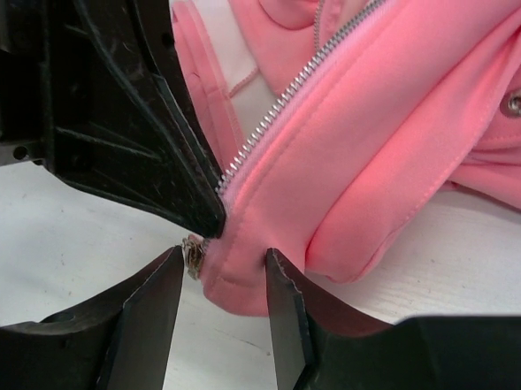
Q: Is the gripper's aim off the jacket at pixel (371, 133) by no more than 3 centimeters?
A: no
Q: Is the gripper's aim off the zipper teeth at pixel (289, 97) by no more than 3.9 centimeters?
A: no
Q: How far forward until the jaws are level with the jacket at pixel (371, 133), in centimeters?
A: 3.7 centimeters from the fingertips.
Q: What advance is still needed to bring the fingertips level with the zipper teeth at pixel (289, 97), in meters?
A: 0.038 meters more.
